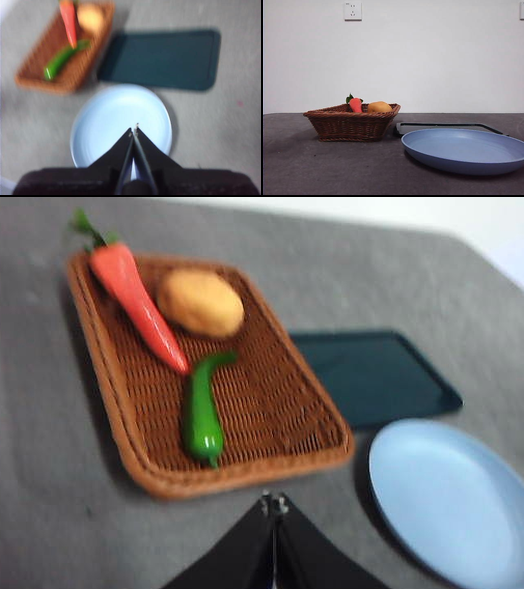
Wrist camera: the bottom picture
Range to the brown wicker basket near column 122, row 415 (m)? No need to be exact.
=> 0.34 metres, roughly.
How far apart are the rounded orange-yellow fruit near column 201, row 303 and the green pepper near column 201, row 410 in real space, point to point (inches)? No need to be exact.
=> Approximately 5 inches.
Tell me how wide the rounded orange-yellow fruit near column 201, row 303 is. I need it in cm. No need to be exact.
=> 9 centimetres, roughly.
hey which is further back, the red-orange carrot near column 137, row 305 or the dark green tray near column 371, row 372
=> The dark green tray sits farther back.
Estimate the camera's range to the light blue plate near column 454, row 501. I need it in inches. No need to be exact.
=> 19 inches or so.
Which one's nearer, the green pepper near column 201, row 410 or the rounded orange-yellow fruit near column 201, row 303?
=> Closer: the green pepper
